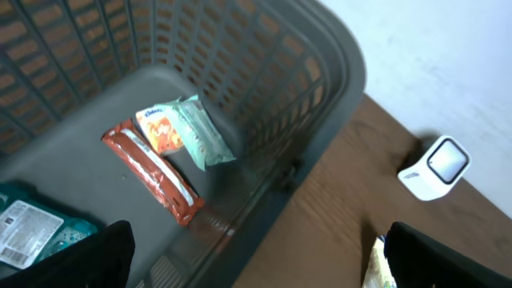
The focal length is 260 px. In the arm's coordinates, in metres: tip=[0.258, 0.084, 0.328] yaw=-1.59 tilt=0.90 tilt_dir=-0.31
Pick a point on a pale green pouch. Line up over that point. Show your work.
Pale green pouch: at (188, 128)
Where the gripper would land: (180, 247)
Offset right in the image ≈ -0.012 m, ignoring height (the point only appears right of the landing spot because of the viewpoint)
Offset up in the image ≈ 0.166 m
Image right, in the arm's axes = (cos(yaw), sin(yaw)) = (cos(-1.59), sin(-1.59)) = (-0.019, -1.000)
Image up, in the arm's axes = (-sin(yaw), cos(yaw)) = (1.000, -0.019)
Move = offset right * image right + offset up * image up = -0.012 * (-0.019, -1.000) + 0.166 * (1.000, -0.019) = (0.166, 0.009) m
New position = tip + move = (0.258, 0.084) + (0.166, 0.009) = (0.424, 0.093) m
Distance to move = sqrt(0.166^2 + 0.009^2) = 0.166 m
Lined up before moving (within 0.02 m)? 0.166 >= 0.02, so no
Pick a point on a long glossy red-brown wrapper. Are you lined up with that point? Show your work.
Long glossy red-brown wrapper: at (152, 172)
Where the gripper would land: (180, 247)
Offset right in the image ≈ -0.054 m
Offset up in the image ≈ 0.098 m
Image right, in the arm's axes = (cos(yaw), sin(yaw)) = (cos(-1.59), sin(-1.59)) = (-0.019, -1.000)
Image up, in the arm's axes = (-sin(yaw), cos(yaw)) = (1.000, -0.019)
Move = offset right * image right + offset up * image up = -0.054 * (-0.019, -1.000) + 0.098 * (1.000, -0.019) = (0.099, 0.052) m
New position = tip + move = (0.258, 0.084) + (0.099, 0.052) = (0.357, 0.136) m
Distance to move = sqrt(0.099^2 + 0.052^2) = 0.112 m
Lined up (within 0.02 m)? 0.112 >= 0.02, so no
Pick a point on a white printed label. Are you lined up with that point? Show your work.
White printed label: at (24, 224)
Where the gripper would land: (180, 247)
Offset right in the image ≈ -0.174 m
Offset up in the image ≈ 0.020 m
Image right, in the arm's axes = (cos(yaw), sin(yaw)) = (cos(-1.59), sin(-1.59)) = (-0.019, -1.000)
Image up, in the arm's axes = (-sin(yaw), cos(yaw)) = (1.000, -0.019)
Move = offset right * image right + offset up * image up = -0.174 * (-0.019, -1.000) + 0.020 * (1.000, -0.019) = (0.023, 0.174) m
New position = tip + move = (0.258, 0.084) + (0.023, 0.174) = (0.281, 0.258) m
Distance to move = sqrt(0.023^2 + 0.174^2) = 0.176 m
Lined up (within 0.02 m)? 0.176 >= 0.02, so no
